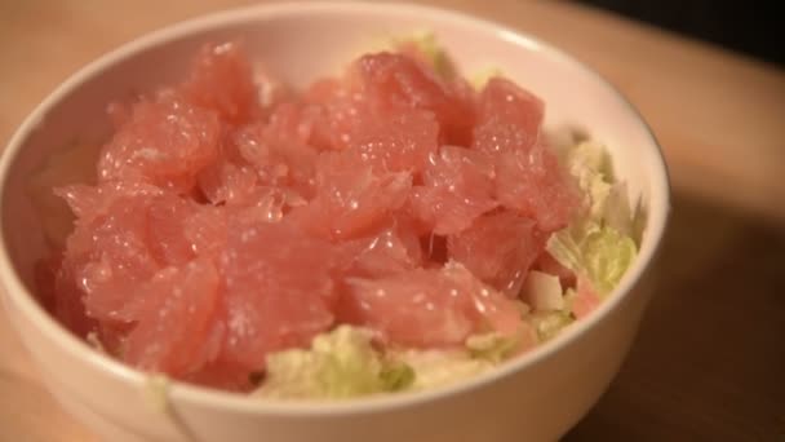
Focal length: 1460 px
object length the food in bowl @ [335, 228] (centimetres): 13.7
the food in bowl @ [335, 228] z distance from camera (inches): 13.4
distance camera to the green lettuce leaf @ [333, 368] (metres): 0.306
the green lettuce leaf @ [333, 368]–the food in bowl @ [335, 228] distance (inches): 1.8
